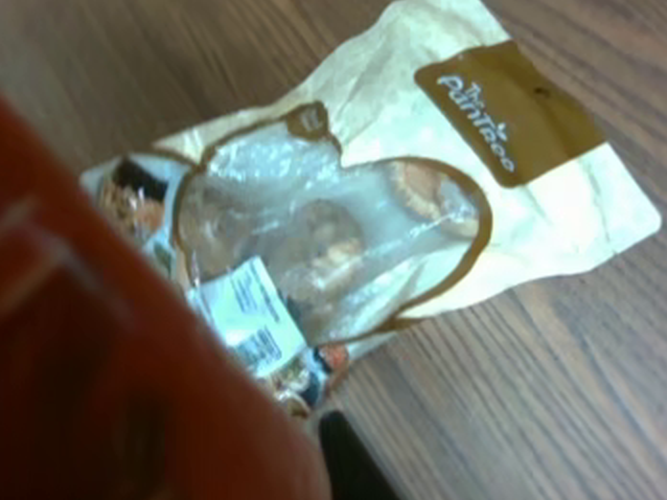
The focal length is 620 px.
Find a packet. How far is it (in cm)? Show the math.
Position in the image: (345, 211)
Edges: (306, 82), (433, 313)
Span in pixels = √((433 − 306)² + (313 − 82)²) = 264 px
Physical span ≈ 12.9 cm
Distance = focal length × physical span / span in pixels = 620 × 12.9 / 264 = 30.3 cm
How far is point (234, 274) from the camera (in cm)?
27.4
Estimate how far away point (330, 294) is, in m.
0.265
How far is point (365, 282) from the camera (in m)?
0.266
